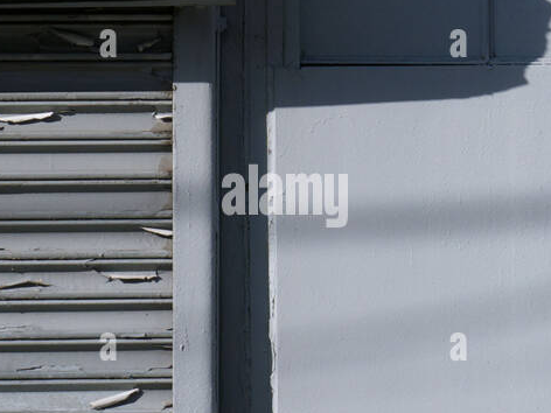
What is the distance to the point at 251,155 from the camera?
4300 mm

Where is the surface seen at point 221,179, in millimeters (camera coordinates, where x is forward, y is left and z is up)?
(4266, 197, 99)

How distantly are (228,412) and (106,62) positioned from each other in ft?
4.37

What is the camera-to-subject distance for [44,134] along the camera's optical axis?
420 cm

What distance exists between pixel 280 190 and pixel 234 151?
22cm

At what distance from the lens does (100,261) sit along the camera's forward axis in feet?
13.7

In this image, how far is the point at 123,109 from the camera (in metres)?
4.22

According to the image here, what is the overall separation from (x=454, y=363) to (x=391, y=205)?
0.62 m

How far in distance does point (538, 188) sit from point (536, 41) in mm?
553

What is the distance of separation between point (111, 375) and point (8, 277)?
0.51 metres

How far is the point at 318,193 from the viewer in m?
4.27

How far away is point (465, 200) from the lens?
4.28 metres

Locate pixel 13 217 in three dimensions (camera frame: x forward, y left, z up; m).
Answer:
(4.18, 0.93, -0.04)

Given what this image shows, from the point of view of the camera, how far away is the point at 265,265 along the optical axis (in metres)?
4.28

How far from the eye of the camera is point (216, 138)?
166 inches

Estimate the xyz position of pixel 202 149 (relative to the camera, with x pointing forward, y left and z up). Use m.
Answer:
(4.17, 0.26, 0.20)

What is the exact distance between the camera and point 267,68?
431 cm

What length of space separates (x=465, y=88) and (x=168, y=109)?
3.55 ft
